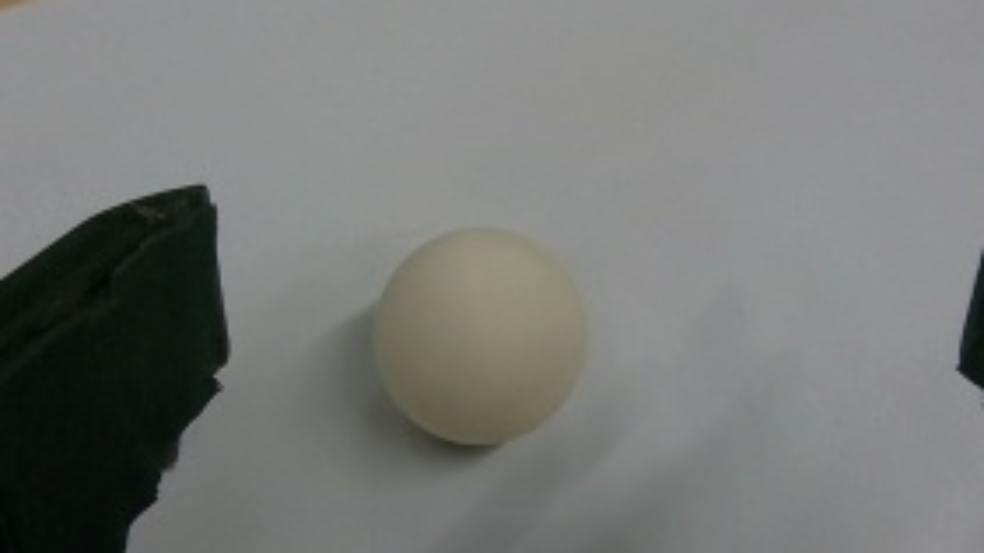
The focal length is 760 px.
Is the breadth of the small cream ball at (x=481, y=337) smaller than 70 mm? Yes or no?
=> yes
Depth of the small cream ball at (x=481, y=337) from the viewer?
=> About 0.127 m.
